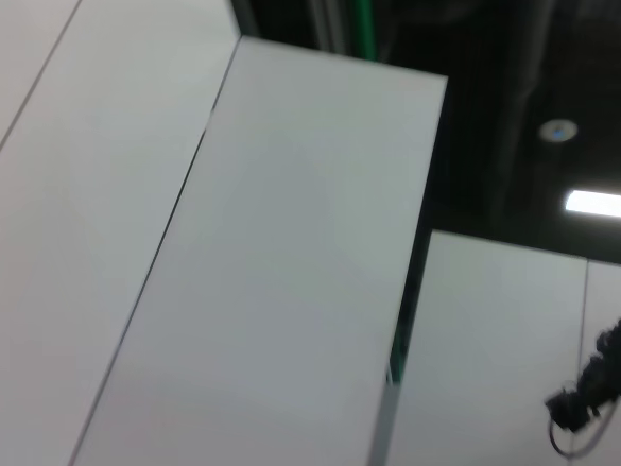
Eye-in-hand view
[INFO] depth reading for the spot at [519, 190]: 446 centimetres
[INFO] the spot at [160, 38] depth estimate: 89 centimetres
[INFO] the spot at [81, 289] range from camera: 82 centimetres
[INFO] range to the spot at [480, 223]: 449 centimetres
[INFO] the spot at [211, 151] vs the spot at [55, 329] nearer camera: the spot at [55, 329]
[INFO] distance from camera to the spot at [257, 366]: 95 centimetres
